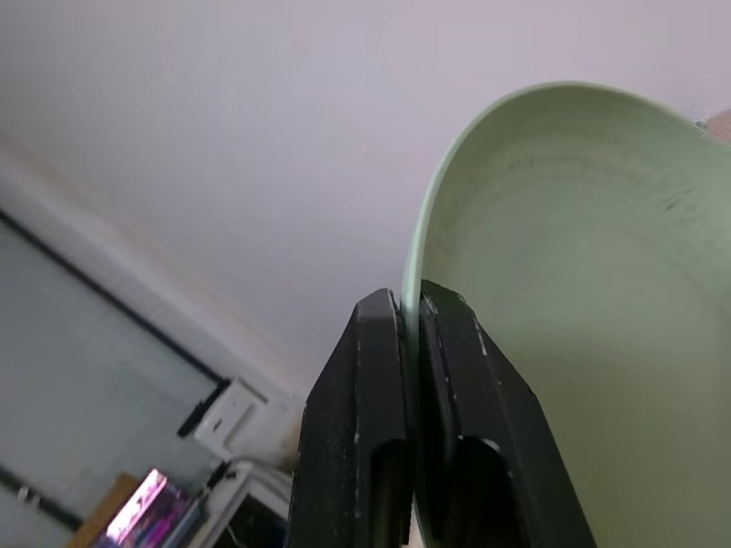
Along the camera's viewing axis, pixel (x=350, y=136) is 82.2 centimeters out.
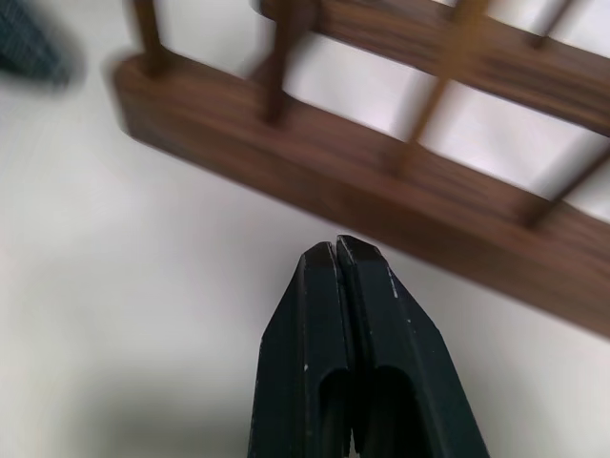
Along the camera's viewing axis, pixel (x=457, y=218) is 10.2 centimeters out.
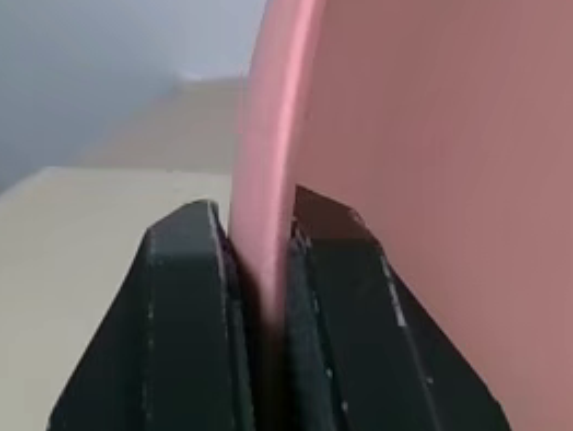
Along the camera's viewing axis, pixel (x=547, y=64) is 15.0 centimeters out.
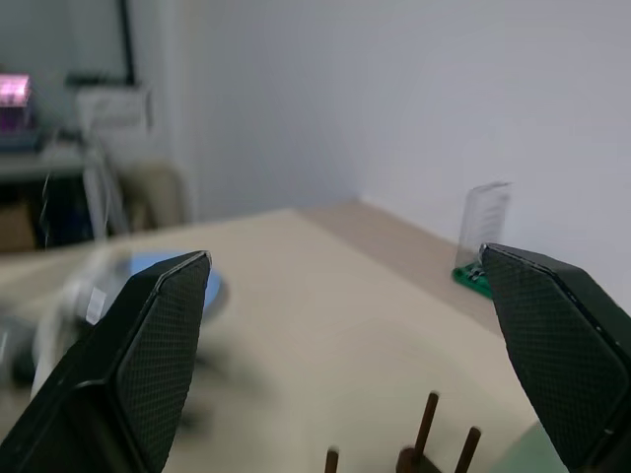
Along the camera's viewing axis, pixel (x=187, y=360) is 8.3 centimeters out.
